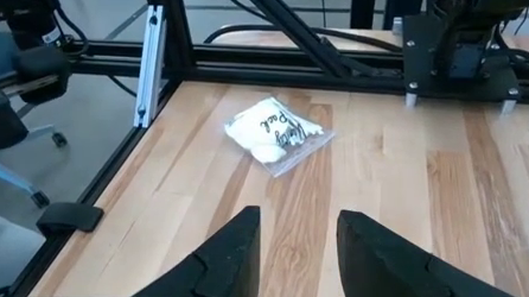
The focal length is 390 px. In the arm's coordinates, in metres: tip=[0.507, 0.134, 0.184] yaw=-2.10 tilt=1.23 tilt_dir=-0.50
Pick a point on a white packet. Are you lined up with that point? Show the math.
White packet: pixel (278, 131)
Where the gripper would land if lowered straight down: below the image
Offset right in the image ≈ -0.010 m
Offset up in the image ≈ 0.261 m
Image right, in the arm's axes = (cos(yaw), sin(yaw)) = (cos(-2.10), sin(-2.10)) = (-0.505, -0.863)
Image up, in the arm's axes = (-sin(yaw), cos(yaw)) = (0.863, -0.505)
Move = offset right * image right + offset up * image up = -0.010 * (-0.505, -0.863) + 0.261 * (0.863, -0.505) = (0.230, -0.123) m
New position = tip + move = (0.507, 0.134) + (0.230, -0.123) = (0.737, 0.011) m
Length of the move = sqrt(0.230^2 + (-0.123)^2) = 0.261 m
Lined up (within 0.02 m)? 0.261 >= 0.02, so no
